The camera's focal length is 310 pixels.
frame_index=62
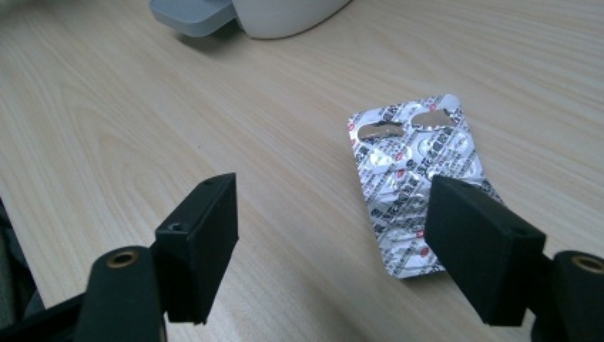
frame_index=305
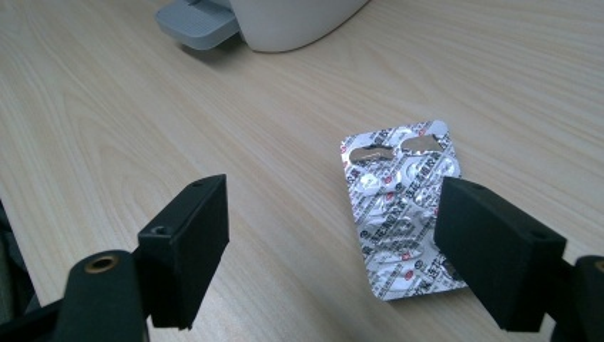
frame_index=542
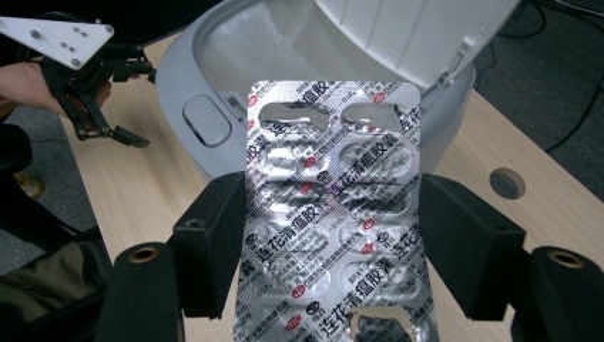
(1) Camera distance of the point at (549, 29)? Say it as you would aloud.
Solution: Fifty-five inches
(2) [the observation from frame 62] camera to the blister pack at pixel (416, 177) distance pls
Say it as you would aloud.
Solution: Six inches
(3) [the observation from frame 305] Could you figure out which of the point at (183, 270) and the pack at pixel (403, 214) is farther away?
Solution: The pack at pixel (403, 214)
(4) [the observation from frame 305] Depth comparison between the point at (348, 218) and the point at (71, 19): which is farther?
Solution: The point at (71, 19)
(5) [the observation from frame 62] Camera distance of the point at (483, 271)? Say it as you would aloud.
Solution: Three inches
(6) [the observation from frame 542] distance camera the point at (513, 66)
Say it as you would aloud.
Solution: Fifty-two inches
